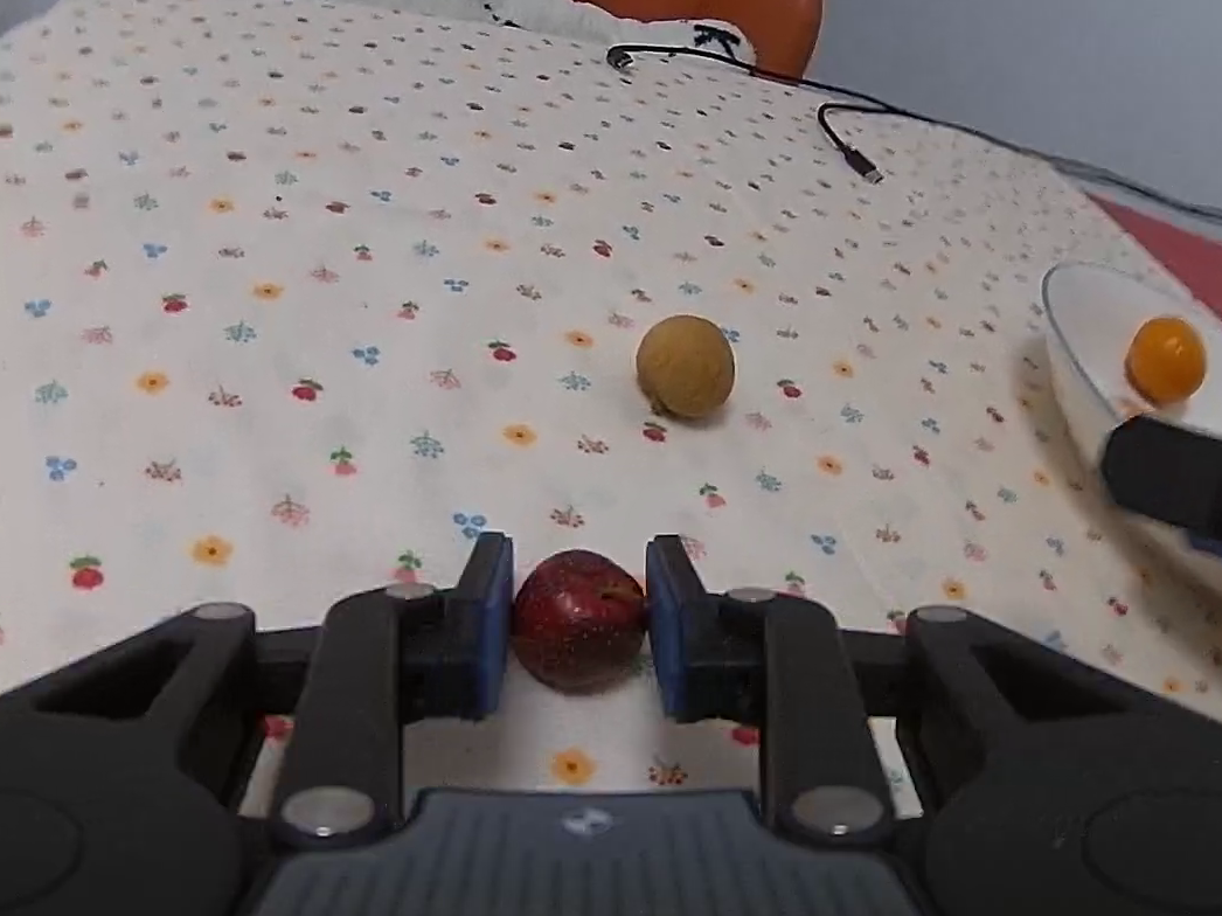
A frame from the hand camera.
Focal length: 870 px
- farther from camera (the dull tan-brown round fruit seen at [684, 368] vs the small dark-red fruit seen at [578, 619]): dull tan-brown round fruit
- the dull tan-brown round fruit seen at [684, 368] measured width (m): 0.03
- Distance (the floral tablecloth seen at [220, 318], the small dark-red fruit seen at [578, 619]) (m): 0.13
- the floral tablecloth depth (m): 0.21
